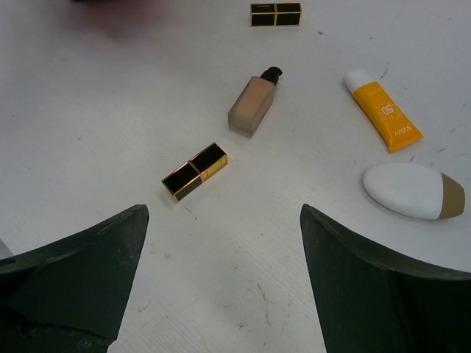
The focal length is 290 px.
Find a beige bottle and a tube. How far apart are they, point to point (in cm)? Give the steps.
Beige bottle: pixel (246, 114), depth: about 33.2 cm
Tube: pixel (396, 129), depth: about 33.6 cm
Offset in the image plane: about 17.7 cm
Depth offset = 33.6 - 33.2 = 0.4 cm
Total distance = sqrt(offset in the image plane^2 + depth offset^2) = sqrt(17.7^2 + 0.4^2) = 17.7 cm
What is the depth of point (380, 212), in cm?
31.0
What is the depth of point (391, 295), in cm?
6.5
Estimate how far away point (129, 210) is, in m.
0.133
